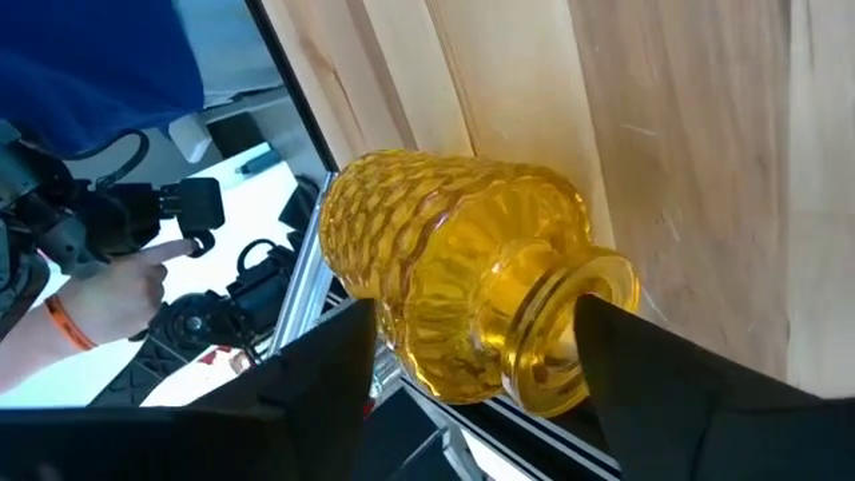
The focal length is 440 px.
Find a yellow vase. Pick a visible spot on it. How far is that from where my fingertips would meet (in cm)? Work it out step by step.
Where the fingertips would meet: pixel (478, 314), depth ≈ 10.9 cm
Yellow vase: pixel (456, 233), depth ≈ 9.9 cm
Forward = object depth - fingertip depth = 9.9 - 10.9 = -1.0 cm
Right of the fingertips ≈ -0.6 cm
Down from the fingertips ≈ -2.0 cm
Distance = √(forward² + right² + down²) = √((-1.0)² + (-0.6)² + (-2.0)²) = 2.3 cm
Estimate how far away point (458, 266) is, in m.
0.10
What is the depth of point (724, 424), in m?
0.06
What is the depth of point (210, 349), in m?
0.45
